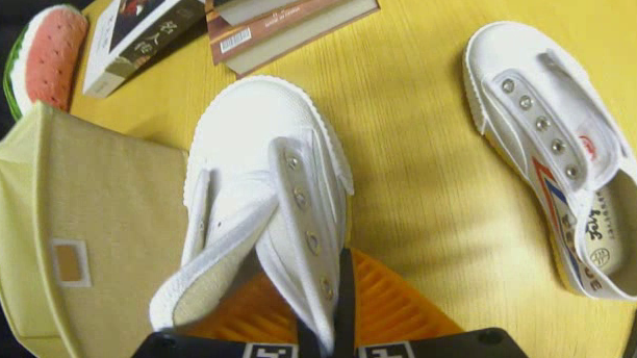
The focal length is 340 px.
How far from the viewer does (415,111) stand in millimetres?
266

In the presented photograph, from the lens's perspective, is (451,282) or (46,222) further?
(451,282)

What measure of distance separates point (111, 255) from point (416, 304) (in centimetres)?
21.8

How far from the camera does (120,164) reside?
0.249 metres

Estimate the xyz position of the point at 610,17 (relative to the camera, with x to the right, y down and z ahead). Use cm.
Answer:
(27.2, -15.2, 19.2)

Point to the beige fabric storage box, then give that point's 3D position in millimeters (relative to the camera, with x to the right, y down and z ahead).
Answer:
(80, 231), at (-166, 51, 197)

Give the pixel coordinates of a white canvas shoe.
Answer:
(268, 169)

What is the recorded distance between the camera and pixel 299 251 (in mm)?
112

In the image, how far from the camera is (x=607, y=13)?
19.3 centimetres

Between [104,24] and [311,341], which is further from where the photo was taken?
[104,24]

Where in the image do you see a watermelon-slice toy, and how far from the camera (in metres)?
(47, 56), 0.409 metres

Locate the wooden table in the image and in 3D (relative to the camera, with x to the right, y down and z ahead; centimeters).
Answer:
[424,189], at (8.1, 1.2, 25.7)

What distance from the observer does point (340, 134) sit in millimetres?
290

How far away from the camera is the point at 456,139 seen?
250 mm

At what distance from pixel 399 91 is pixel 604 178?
185 millimetres

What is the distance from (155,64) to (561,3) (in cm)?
48.7

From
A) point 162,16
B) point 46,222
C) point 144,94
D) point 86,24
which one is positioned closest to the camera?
point 46,222

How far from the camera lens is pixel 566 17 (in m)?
0.213

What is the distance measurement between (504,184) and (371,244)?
11.6 cm

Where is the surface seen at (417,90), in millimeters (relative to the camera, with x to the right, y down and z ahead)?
(84, -83, 267)

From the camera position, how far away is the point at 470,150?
0.245 m
